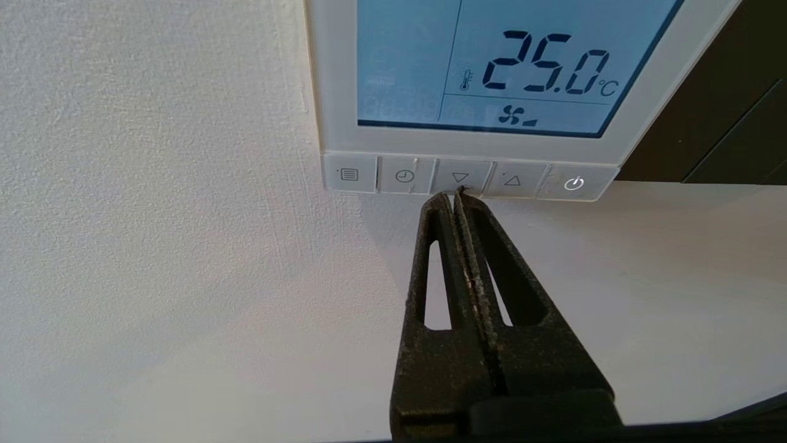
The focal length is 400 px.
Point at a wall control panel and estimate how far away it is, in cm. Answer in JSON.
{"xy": [492, 144], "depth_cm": 10.4}
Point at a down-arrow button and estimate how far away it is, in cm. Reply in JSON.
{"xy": [460, 177], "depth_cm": 11.2}
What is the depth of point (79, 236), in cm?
14.9
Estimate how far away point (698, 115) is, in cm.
10.6
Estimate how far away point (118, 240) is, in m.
0.153
